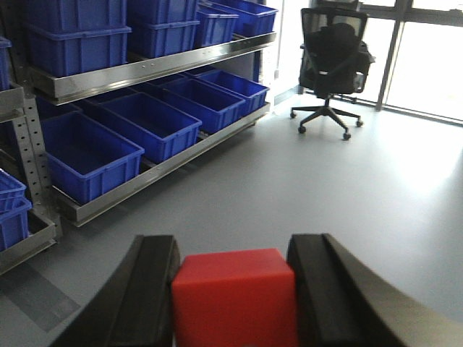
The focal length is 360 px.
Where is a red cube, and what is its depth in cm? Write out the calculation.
Pixel: (234, 298)
Endpoints: (173, 302), (295, 297)
Size in the image = sqrt((295 - 173)**2 + (302 - 297)**2) = 122 px
Actual size ~ 3.2 cm
Distance = focal length * actual size / size in the image = 360 * 3.2 / 122 = 9.4 cm
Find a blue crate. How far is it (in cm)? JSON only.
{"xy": [92, 159], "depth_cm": 180.5}
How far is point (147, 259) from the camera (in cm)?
9.9
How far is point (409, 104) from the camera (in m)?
3.49
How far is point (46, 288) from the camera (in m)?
1.38
